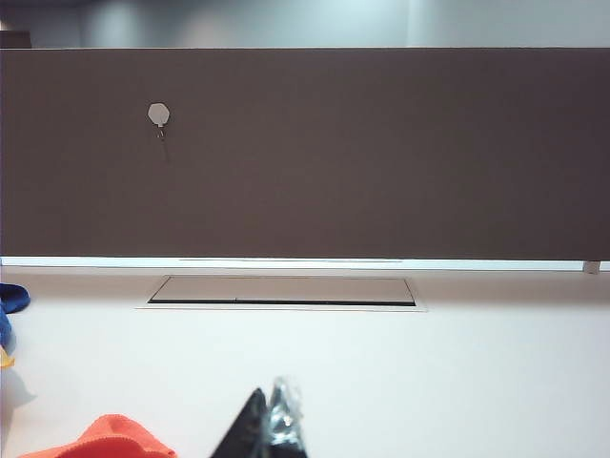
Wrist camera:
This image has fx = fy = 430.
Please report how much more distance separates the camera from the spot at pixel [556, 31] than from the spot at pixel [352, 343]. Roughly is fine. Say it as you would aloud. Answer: sixty-eight centimetres
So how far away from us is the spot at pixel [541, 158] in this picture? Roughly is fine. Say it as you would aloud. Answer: sixty-five centimetres
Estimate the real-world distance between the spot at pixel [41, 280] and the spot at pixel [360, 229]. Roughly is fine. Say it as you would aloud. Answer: fifty-one centimetres
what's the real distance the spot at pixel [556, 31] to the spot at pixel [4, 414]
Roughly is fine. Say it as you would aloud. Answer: one hundred forty-two centimetres
